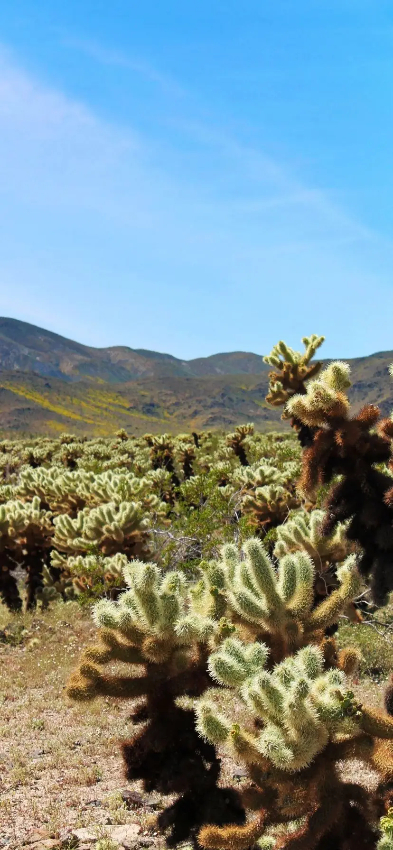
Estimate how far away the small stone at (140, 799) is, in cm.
503.1
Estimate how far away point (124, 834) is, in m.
4.492
